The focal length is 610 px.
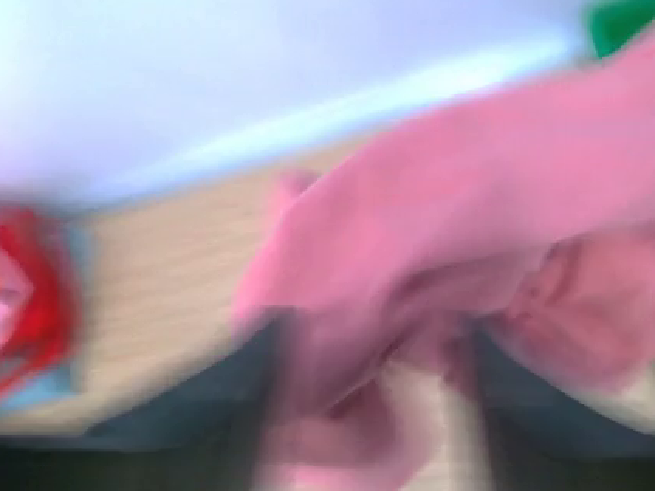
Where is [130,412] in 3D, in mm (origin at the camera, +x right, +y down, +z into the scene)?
(-25, 22, 81)

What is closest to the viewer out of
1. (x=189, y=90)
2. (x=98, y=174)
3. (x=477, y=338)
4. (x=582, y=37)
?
(x=477, y=338)

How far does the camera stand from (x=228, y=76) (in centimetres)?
63.3

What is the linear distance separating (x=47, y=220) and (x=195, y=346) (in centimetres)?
27.7

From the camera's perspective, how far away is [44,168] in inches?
30.79

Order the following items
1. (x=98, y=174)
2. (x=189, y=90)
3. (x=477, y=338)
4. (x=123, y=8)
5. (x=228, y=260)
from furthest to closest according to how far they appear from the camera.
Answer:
(x=98, y=174), (x=228, y=260), (x=189, y=90), (x=123, y=8), (x=477, y=338)

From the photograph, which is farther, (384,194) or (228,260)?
(228,260)

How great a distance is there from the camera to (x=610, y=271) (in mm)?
162

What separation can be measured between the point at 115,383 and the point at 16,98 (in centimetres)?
33.6

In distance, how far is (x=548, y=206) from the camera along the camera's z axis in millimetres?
144

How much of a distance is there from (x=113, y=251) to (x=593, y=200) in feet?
2.424

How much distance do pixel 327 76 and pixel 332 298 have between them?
0.537 metres

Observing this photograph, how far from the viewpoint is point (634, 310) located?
0.161 meters

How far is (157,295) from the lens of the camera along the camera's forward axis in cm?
75.0

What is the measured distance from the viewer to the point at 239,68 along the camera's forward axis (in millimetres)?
623

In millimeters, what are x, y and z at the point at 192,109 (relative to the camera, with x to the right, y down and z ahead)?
(-147, -150, 682)

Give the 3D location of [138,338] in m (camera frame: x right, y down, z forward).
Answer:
(-0.224, 0.111, 0.745)

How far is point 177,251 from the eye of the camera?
0.754 metres

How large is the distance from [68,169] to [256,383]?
741 millimetres

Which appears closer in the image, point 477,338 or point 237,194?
point 477,338

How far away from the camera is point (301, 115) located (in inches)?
27.78

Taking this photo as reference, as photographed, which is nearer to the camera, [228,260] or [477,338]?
[477,338]
